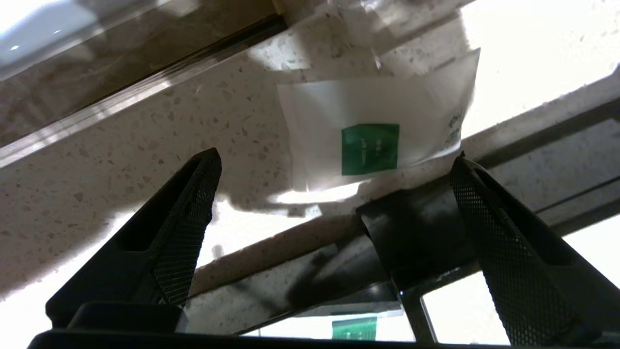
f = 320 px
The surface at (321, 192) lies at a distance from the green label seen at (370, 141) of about forty-six millimetres.
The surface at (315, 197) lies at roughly one hundred seventy-nine millimetres from the camera.
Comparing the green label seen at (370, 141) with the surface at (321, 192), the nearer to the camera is the green label seen at (370, 141).
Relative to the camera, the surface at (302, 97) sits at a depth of one hundred thirty-two millimetres.
